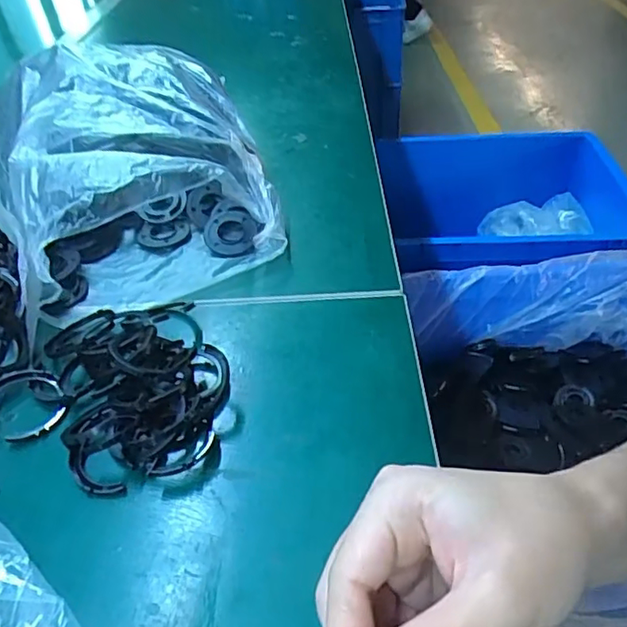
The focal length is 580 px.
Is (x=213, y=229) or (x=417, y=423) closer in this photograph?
(x=417, y=423)

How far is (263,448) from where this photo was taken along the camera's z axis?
0.330 meters

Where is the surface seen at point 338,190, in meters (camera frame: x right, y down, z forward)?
(0.023, -0.113, 0.529)

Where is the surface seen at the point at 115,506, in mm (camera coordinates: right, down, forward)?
(-106, 104, 310)

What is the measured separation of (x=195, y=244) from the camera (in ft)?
1.547

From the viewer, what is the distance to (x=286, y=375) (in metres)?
0.371

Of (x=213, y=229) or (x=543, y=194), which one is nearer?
(x=213, y=229)

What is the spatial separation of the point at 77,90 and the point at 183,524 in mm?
367

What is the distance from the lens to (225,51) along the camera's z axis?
0.884 m

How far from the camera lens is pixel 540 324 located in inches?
36.26

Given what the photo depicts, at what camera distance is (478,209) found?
53.06 inches

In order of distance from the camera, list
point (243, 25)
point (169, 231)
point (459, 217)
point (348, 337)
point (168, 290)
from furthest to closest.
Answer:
point (459, 217), point (243, 25), point (169, 231), point (168, 290), point (348, 337)

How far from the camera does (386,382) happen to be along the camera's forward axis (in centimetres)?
36.3

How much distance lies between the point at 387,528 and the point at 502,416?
653mm

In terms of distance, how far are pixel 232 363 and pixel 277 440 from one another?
0.069 metres

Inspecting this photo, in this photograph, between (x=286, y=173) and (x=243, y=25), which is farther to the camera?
(x=243, y=25)

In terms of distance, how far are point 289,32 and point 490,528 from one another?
82.4 cm

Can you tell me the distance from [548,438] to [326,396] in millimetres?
544

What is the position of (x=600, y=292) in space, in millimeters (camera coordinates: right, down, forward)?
(446, -33, 889)

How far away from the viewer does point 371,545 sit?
205 mm

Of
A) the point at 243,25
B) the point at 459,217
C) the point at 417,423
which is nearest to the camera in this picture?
the point at 417,423

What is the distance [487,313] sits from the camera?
0.929m

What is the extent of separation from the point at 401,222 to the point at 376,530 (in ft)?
4.079
